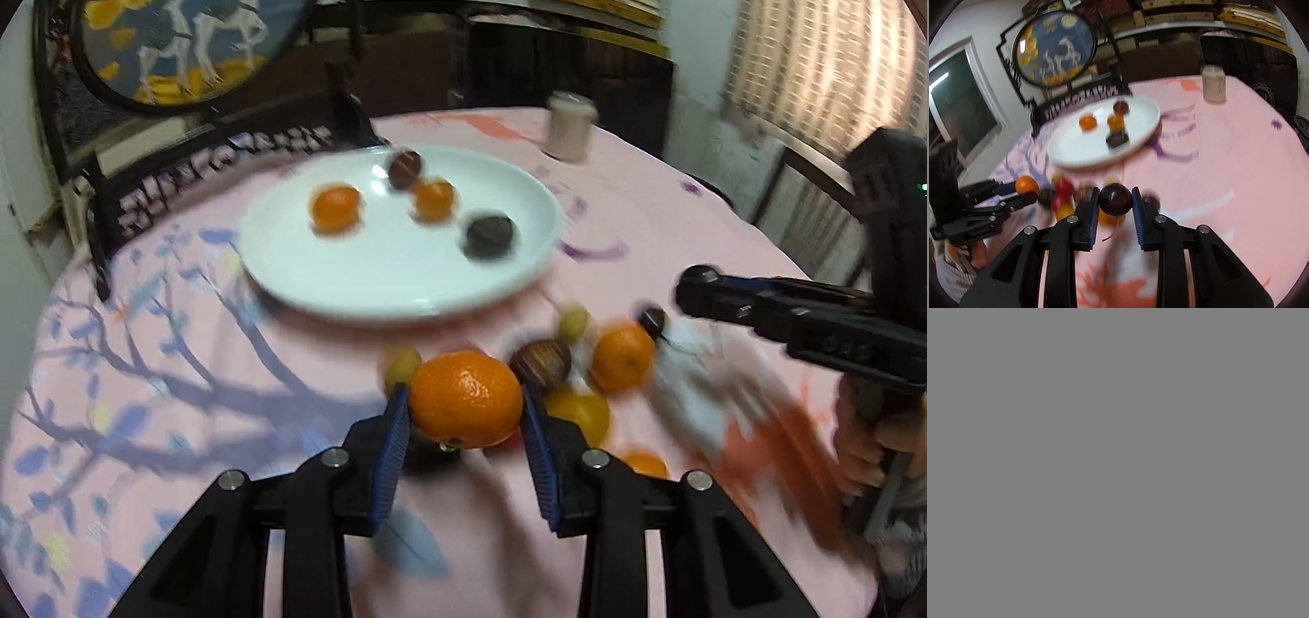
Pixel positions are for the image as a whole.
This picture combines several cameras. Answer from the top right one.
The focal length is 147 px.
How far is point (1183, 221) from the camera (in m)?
0.141
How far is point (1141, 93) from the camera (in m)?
0.457
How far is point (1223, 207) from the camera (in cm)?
13.1
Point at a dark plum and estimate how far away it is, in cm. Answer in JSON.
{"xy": [1116, 199], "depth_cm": 10.7}
